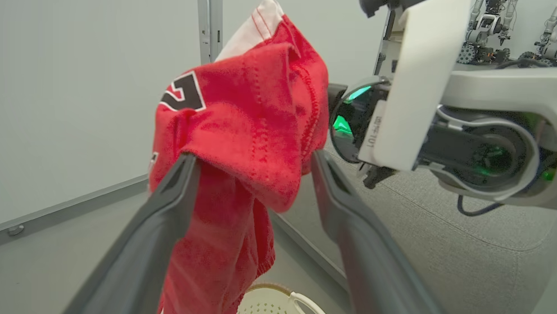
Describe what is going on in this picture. A gripper's dark fingers reach in from the bottom of the view, with a piece of cloth hanging by them. Part of a robot arm with white and black sections is on the right, and a pale basket-like container sits below. Behind them are plain light walls and a grey floor, with more machinery at the top right.
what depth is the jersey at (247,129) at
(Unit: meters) 0.109 meters
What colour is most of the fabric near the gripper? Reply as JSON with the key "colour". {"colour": "red"}
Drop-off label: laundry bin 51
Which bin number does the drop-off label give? The label gives bin number 51.
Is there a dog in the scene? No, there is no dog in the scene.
